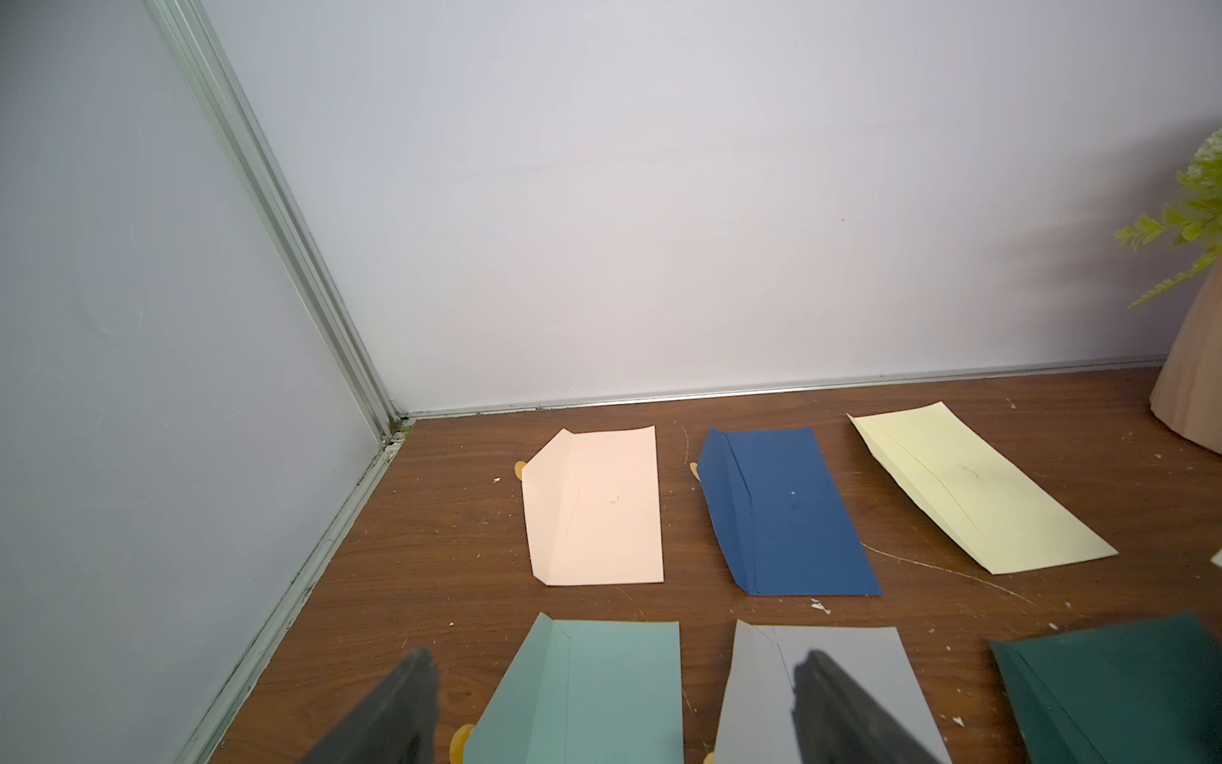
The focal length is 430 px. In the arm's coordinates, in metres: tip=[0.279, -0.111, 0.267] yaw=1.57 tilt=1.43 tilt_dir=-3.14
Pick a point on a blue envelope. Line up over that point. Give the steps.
Blue envelope: pixel (786, 534)
Where the gripper would land: below the picture
Error right in the picture ~ 0.158 m
Error up in the picture ~ 0.231 m
Picture right, in the arm's axes = (cos(yaw), sin(yaw)) = (cos(1.57), sin(1.57)) = (0.001, 1.000)
Picture up, in the arm's axes = (-sin(yaw), cos(yaw)) = (-1.000, 0.001)
Move = error right * picture right + error up * picture up = 0.158 * (0.001, 1.000) + 0.231 * (-1.000, 0.001) = (-0.231, 0.158) m
Goal = tip + move = (0.279, -0.111) + (-0.231, 0.158) = (0.048, 0.047) m
Distance to move = sqrt((-0.231)**2 + 0.158**2) = 0.280 m
Lined up to begin with (within 0.02 m)? 0.280 >= 0.02, so no
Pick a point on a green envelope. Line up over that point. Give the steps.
Green envelope: pixel (587, 698)
Where the gripper would land: below the picture
Error right in the picture ~ -0.033 m
Error up in the picture ~ 0.102 m
Picture right, in the arm's axes = (cos(yaw), sin(yaw)) = (cos(1.57), sin(1.57)) = (0.001, 1.000)
Picture up, in the arm's axes = (-sin(yaw), cos(yaw)) = (-1.000, 0.001)
Move = error right * picture right + error up * picture up = -0.033 * (0.001, 1.000) + 0.102 * (-1.000, 0.001) = (-0.102, -0.033) m
Goal = tip + move = (0.279, -0.111) + (-0.102, -0.033) = (0.177, -0.144) m
Distance to move = sqrt((-0.102)**2 + (-0.033)**2) = 0.107 m
Lined up to begin with (within 0.02 m)? 0.107 >= 0.02, so no
